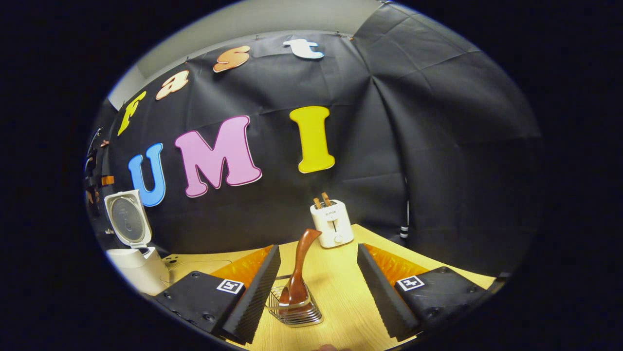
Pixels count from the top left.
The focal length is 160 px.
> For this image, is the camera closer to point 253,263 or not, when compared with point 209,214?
Yes
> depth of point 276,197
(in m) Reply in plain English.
About 0.640 m.
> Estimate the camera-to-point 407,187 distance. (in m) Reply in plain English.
I'd say 0.631 m.
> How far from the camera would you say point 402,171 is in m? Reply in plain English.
I'd say 0.639 m.
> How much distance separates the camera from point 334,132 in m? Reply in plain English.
It's roughly 0.642 m from the lens.
